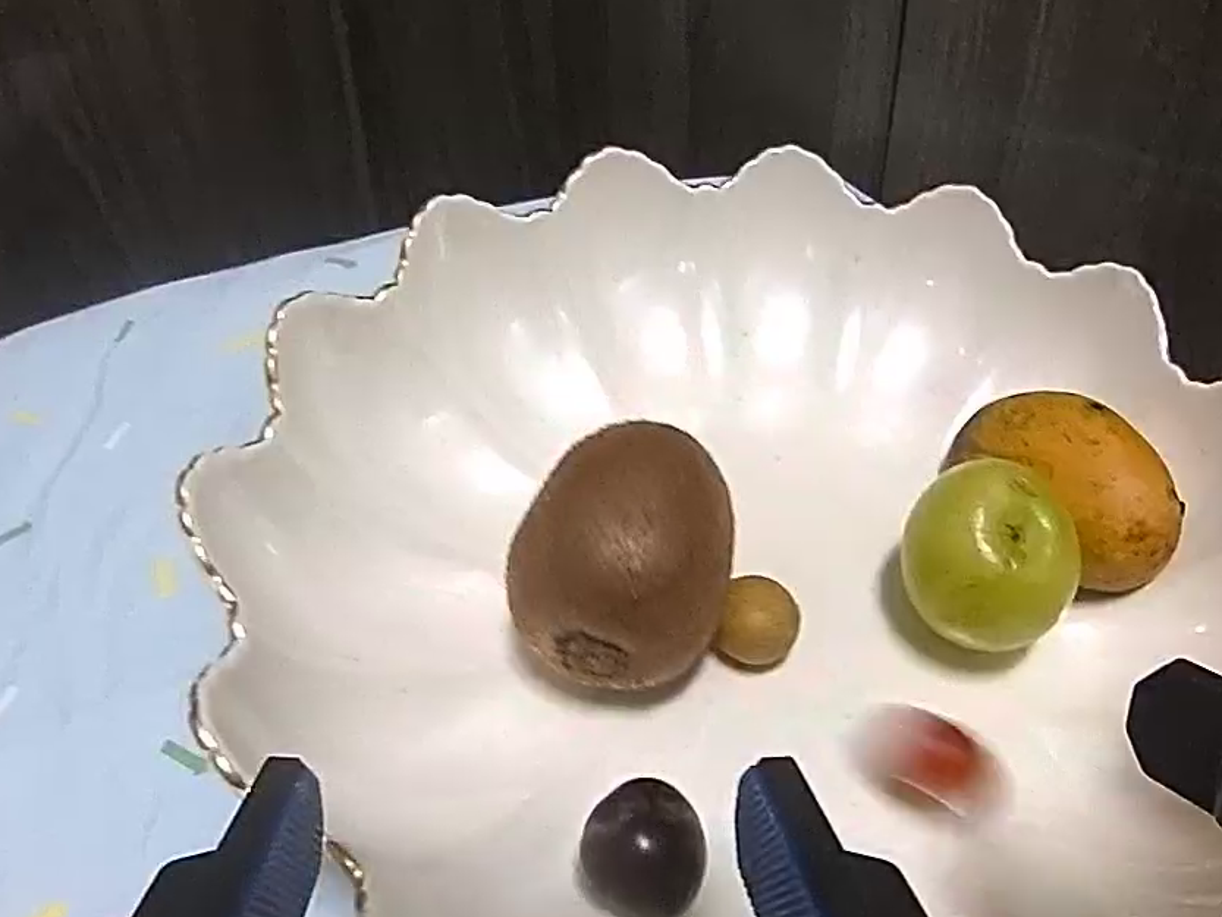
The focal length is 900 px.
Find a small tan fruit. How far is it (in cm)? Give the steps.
Position in the image: (756, 624)
Endpoints: (747, 670), (771, 578)
Size in pixels = sqrt((771 - 747)**2 + (670 - 578)**2) = 95 px
Real size ~ 2.4 cm
Distance from the camera = focal length * real size / size in pixels = 900 * 2.4 / 95 = 22.7 cm
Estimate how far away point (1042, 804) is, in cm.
19.0
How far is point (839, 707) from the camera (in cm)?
21.7
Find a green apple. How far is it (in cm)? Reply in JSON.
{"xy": [990, 555], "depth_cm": 19.5}
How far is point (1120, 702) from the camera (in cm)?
20.1
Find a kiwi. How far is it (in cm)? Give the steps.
Position in the image: (621, 555)
Endpoints: (595, 697), (644, 421)
Size in pixels = sqrt((644 - 595)**2 + (697 - 421)**2) = 280 px
Real size ~ 6.6 cm
Distance from the camera = focal length * real size / size in pixels = 900 * 6.6 / 280 = 21.2 cm
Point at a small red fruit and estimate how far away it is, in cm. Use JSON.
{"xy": [929, 756], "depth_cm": 19.2}
